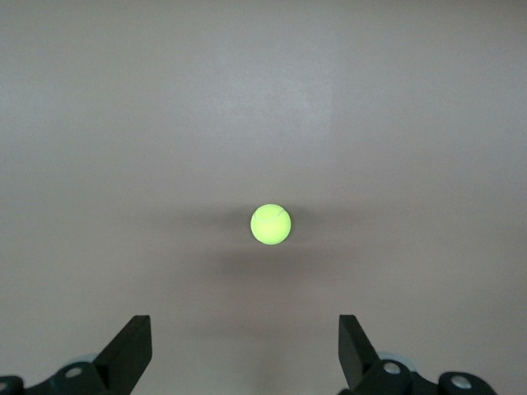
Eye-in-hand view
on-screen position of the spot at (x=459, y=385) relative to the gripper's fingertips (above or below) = below
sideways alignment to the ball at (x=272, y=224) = 19 mm right
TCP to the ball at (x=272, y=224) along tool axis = 324 mm
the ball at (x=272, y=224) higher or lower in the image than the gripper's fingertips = higher
